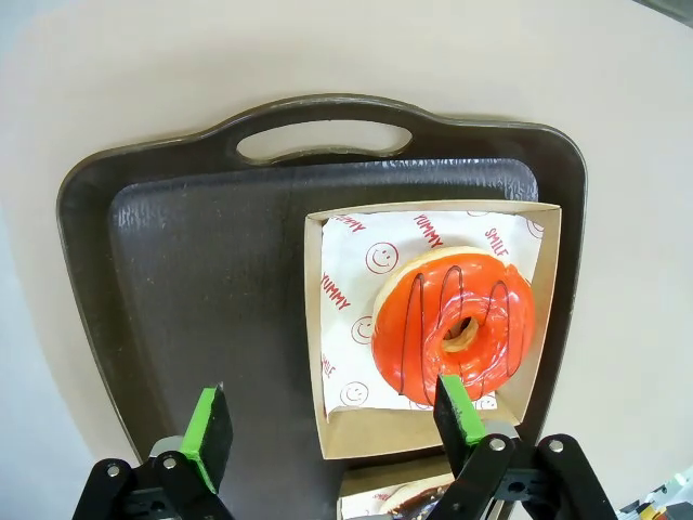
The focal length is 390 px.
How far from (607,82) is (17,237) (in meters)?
0.410

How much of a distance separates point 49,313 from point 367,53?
0.258 m

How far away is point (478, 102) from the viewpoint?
7.99 inches

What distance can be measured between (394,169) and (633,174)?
0.623 feet

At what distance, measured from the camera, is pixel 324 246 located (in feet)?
0.642

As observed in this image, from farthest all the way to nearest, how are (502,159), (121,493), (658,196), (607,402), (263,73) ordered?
(607,402) > (658,196) > (502,159) > (263,73) > (121,493)

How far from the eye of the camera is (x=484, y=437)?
0.330ft

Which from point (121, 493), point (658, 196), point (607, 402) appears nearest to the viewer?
point (121, 493)

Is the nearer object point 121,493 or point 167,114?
point 121,493

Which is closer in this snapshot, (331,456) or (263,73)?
(263,73)

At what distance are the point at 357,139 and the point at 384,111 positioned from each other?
0.033m

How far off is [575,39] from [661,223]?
164 millimetres

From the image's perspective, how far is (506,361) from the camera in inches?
8.20

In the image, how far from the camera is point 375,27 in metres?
0.185

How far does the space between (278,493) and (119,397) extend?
0.149m

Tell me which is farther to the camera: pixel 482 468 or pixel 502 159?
pixel 502 159

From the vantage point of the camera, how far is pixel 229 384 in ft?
0.782

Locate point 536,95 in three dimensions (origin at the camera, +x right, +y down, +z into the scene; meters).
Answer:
(0.121, -0.105, 0.204)

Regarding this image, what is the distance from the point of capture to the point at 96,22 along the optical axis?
0.163 m

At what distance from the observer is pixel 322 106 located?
0.523ft

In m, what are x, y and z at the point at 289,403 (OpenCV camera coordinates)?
(-0.033, 0.089, 0.247)

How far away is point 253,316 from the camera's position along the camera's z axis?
0.740 feet

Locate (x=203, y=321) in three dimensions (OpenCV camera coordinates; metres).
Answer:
(-0.081, 0.032, 0.223)
